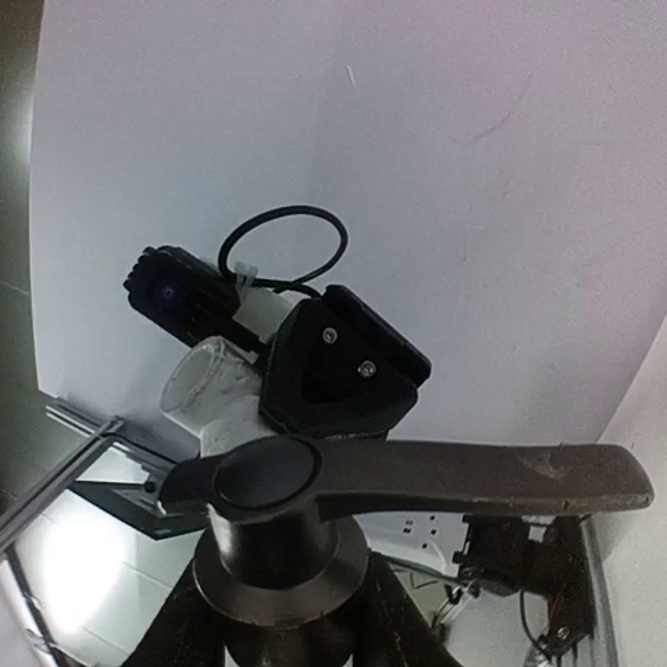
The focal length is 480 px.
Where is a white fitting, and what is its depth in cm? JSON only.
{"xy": [213, 389], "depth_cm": 14.9}
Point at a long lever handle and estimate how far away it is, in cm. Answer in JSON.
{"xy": [360, 489], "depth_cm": 7.2}
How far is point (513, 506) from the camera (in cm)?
7.7
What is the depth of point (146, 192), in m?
0.654
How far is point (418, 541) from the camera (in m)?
0.471
